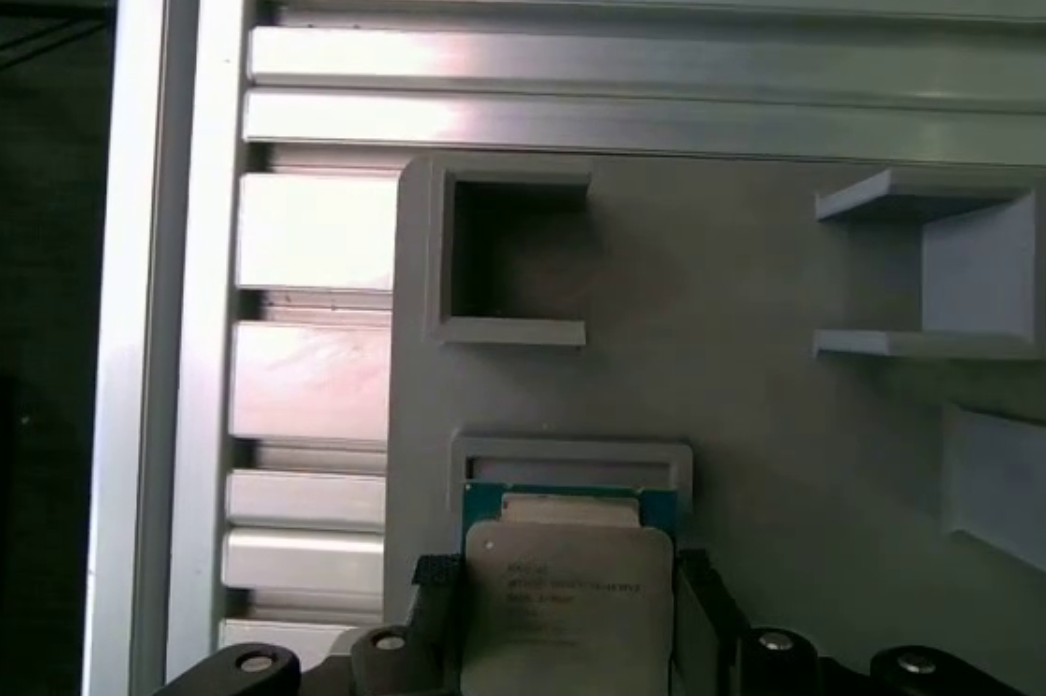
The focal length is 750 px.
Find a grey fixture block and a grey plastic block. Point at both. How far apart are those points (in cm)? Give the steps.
Grey fixture block: pixel (977, 223), depth ~ 16.5 cm
Grey plastic block: pixel (1035, 491), depth ~ 15.6 cm
Difference in the image plane ~ 5.8 cm
Depth difference = 16.5 - 15.6 = 0.9 cm
Straight-line distance = sqrt(difference in the image plane**2 + depth difference**2) = sqrt(5.8**2 + 0.9**2) = 5.9 cm
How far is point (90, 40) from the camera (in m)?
1.074
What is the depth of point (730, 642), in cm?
11.3
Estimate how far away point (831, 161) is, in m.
0.197
